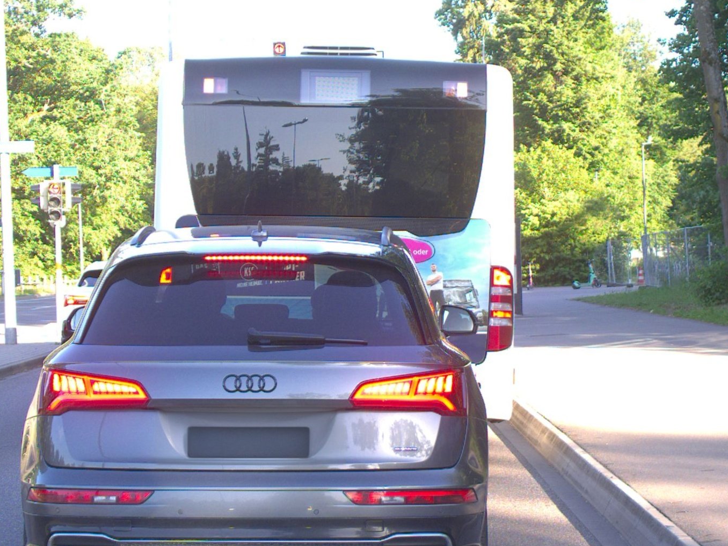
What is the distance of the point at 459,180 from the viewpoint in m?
12.6

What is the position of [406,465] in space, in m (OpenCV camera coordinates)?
(0.16, 0.71, 6.82)

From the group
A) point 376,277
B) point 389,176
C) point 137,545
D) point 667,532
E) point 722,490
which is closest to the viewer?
point 137,545

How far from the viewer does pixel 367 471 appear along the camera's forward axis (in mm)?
6811

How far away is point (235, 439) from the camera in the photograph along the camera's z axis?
683 cm

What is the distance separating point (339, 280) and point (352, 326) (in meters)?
0.23

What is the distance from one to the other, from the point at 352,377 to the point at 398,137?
19.1 feet

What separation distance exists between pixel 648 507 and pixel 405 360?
361cm

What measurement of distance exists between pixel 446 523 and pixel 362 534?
31 cm

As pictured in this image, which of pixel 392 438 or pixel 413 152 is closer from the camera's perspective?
pixel 392 438

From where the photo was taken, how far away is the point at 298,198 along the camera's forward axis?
12.6m

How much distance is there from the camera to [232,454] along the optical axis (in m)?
6.84

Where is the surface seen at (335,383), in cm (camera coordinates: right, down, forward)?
(-11, 41, 688)

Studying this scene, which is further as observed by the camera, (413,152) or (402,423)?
(413,152)

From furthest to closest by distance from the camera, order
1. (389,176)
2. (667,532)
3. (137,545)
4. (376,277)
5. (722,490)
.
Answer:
(389,176)
(722,490)
(667,532)
(376,277)
(137,545)

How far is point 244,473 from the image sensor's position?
6828 mm

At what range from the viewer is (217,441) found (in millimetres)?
6826

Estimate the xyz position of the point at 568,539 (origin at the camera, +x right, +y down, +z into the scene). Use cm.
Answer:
(111, 144, 998)

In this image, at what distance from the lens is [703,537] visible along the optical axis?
8.98m

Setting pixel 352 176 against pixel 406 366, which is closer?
pixel 406 366

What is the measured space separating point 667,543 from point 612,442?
413 centimetres

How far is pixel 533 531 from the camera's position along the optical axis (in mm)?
10323

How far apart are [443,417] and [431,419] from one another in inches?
2.1
